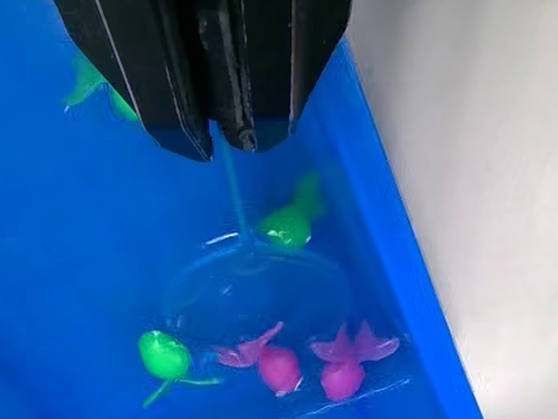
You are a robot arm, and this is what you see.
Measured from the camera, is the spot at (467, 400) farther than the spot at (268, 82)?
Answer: yes
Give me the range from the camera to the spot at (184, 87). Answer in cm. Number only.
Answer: 6.5
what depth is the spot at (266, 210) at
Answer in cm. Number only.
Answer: 17.5
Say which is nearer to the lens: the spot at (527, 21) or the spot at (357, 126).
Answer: spot at (357, 126)
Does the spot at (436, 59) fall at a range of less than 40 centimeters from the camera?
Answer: yes
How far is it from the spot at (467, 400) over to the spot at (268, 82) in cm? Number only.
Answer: 11.2
